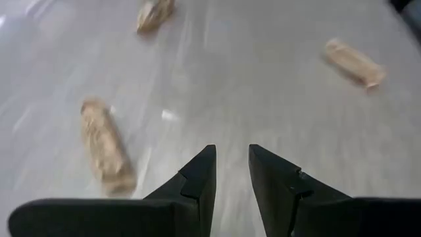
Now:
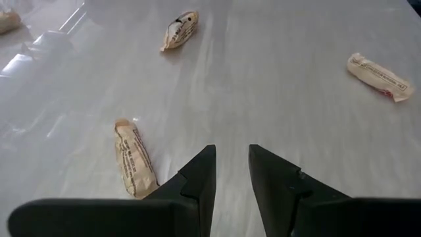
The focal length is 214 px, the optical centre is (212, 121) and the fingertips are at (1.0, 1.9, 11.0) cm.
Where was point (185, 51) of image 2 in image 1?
[162, 33]
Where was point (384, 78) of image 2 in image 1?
[358, 63]
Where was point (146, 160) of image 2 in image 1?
[116, 143]
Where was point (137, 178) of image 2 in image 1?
[106, 161]
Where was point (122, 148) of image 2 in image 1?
[89, 131]
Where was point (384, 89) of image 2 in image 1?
[359, 74]
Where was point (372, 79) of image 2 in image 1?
[348, 65]
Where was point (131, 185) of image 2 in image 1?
[99, 170]
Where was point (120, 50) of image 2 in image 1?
[91, 29]
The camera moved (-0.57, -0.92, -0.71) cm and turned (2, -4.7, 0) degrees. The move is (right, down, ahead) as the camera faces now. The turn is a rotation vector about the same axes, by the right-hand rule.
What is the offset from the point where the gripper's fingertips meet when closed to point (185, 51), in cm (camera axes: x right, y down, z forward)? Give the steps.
In image 1: (162, 33)
Lens distortion: small
With the camera's turn undone = (162, 33) rotated by (-2, 4.7, 0) degrees = (181, 43)
Shift in y = 43 − 51 = -8 px, too small to triangulate
Estimated depth ≈ 27.6 cm
Right of the camera = (x − centre x) × depth ÷ focal length = (185 − 212) × 27.6 ÷ 214 = -3.5 cm
Down from the camera = (y − centre y) × depth ÷ focal length = (51 − 121) × 27.6 ÷ 214 = -9.0 cm
Offset = (right, down, depth) − fingertips = (-3.5, -9.0, 27.6) − (1.0, 1.9, 11.0) = (-4.5, -10.9, 16.6) cm
If I closed now, would that point be between the fingertips? no
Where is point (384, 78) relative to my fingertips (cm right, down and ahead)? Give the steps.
In image 1: (358, 63)
Lens distortion: small
With the camera's turn undone = (358, 63) rotated by (-2, 4.7, 0) degrees = (384, 68)
Shift in y = 68 − 78 = -10 px
Pixels from centre = 68 − 121 = -53 px
Depth = (focal length × move down − pixels from centre × move ahead) ÷ shift = (214 × (-0.92) − (-53) × (-0.71)) ÷ (-10) = (-196.88 − 37.63) ÷ (-10) = -234.51 ÷ (-10) = 23.5 cm
Right of the camera ≈ 19.2 cm
Down from the camera ≈ -4.8 cm
Offset = (right, down, depth) − fingertips = (19.2, -4.8, 23.5) − (1.0, 1.9, 11.0) = (18.2, -6.7, 12.5) cm
If I closed now, would that point be between the fingertips? no
